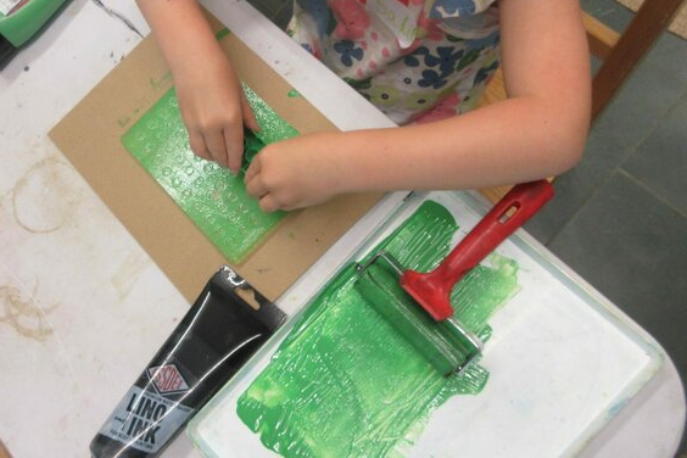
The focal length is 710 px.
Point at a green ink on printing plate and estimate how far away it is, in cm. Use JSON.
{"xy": [205, 177], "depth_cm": 65.4}
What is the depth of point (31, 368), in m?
0.645
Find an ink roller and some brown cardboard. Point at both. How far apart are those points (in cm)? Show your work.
Ink roller: at (437, 284), depth ≈ 54.2 cm
Brown cardboard: at (151, 200), depth ≈ 65.7 cm
Gap across the image ≈ 24.8 cm
Depth gap = 65.7 - 54.2 = 11.5 cm
Distance = √(gap across the image² + depth gap²) = √(24.8² + 11.5²) = 27.3 cm
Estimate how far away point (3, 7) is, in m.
0.701
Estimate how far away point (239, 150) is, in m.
0.632
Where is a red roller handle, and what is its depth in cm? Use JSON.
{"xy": [475, 247], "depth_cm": 53.6}
